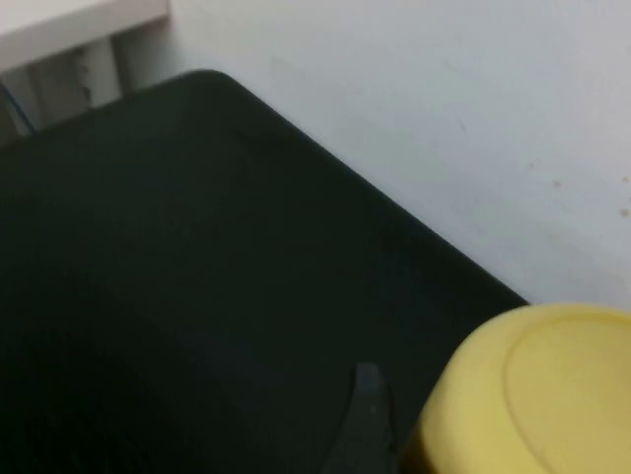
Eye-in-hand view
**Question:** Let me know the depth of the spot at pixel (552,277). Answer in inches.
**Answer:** 14.5 inches

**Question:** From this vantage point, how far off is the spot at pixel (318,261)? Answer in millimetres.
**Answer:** 392 millimetres

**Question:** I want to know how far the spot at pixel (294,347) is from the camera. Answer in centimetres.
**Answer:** 34.9 centimetres

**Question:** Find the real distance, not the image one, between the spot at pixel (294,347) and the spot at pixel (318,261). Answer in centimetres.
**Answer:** 6.7 centimetres

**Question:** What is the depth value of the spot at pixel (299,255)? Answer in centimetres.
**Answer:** 39.4 centimetres

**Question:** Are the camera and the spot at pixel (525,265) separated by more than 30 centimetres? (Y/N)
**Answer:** Y

